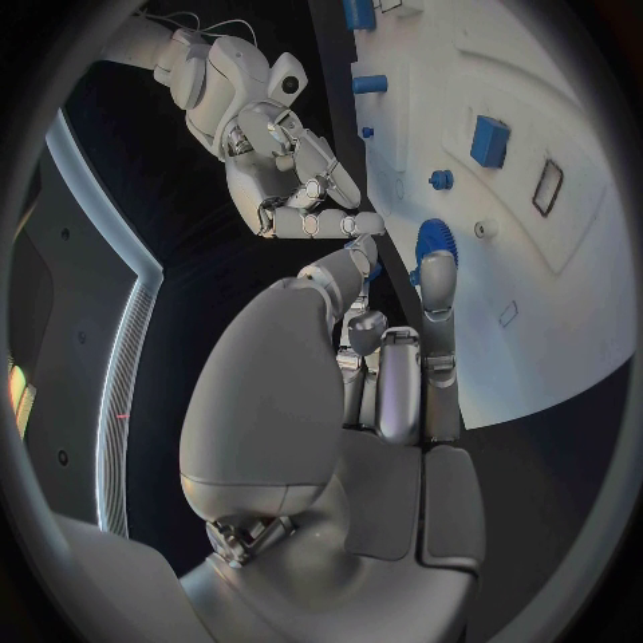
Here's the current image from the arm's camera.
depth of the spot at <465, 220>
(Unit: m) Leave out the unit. 0.112
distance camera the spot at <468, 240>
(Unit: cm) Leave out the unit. 11.6
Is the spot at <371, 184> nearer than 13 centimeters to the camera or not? no
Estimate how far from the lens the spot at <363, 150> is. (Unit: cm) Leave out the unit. 29.0
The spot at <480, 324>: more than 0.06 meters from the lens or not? yes
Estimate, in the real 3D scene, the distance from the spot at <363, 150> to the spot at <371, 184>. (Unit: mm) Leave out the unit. 61
